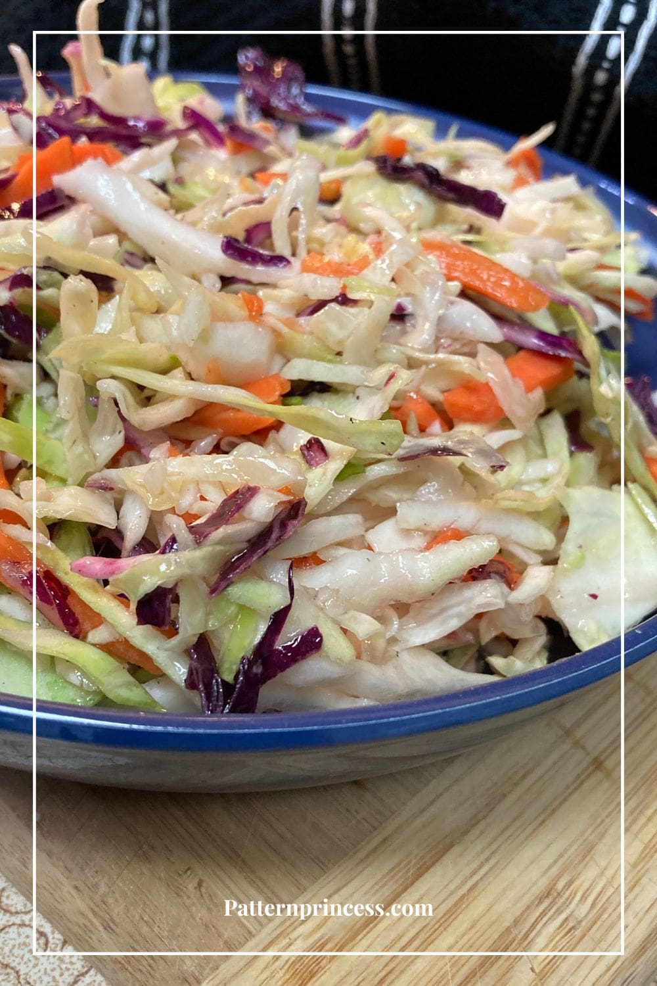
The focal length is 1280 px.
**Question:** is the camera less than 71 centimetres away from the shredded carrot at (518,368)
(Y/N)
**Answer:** Y

